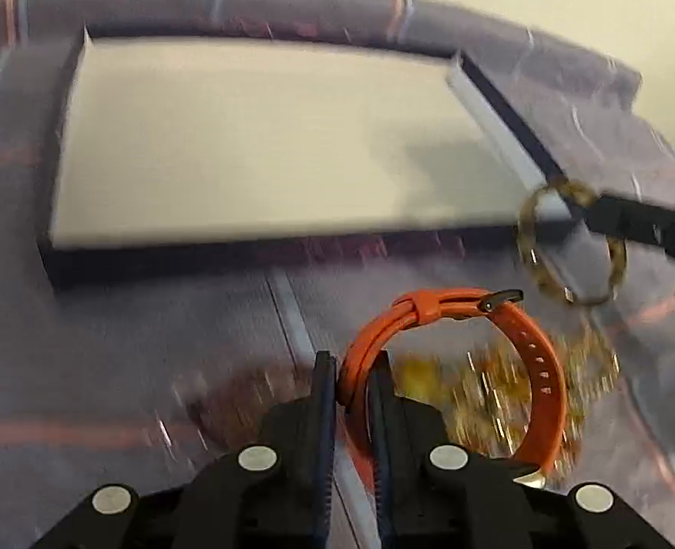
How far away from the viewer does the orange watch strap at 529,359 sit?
The camera is 5.3 inches from the orange watch strap at 529,359.
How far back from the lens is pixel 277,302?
About 8.0 inches from the camera.
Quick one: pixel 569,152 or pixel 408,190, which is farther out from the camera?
Pixel 569,152, by depth.
